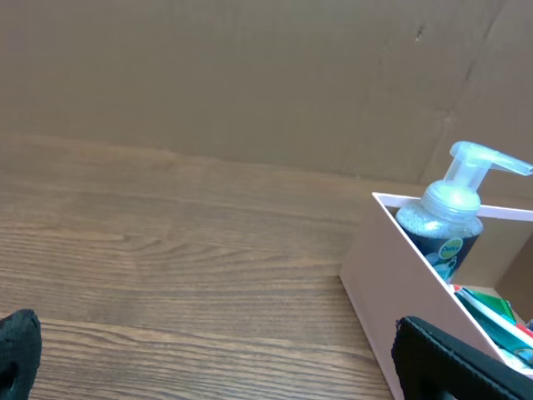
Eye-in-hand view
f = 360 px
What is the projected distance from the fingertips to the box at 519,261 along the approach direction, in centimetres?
22.8 cm
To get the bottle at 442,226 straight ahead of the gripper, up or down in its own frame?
Down
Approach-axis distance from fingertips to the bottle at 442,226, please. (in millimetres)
188 mm
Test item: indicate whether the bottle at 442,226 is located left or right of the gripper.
Right
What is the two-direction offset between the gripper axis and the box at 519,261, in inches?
Right by 11.9 in, then down by 5.6 in
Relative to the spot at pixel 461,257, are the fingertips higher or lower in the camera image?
Lower
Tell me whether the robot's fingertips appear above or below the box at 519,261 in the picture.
Below
